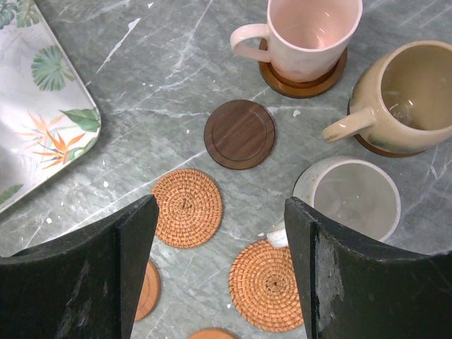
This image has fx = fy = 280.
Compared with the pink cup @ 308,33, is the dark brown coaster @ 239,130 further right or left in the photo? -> Left.
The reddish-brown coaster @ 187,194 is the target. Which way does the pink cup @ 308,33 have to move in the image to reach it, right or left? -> Left.
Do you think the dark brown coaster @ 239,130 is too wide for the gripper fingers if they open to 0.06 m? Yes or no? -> Yes.
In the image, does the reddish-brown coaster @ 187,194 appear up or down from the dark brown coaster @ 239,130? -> Down.
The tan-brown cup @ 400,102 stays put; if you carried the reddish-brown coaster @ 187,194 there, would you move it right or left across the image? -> Right.
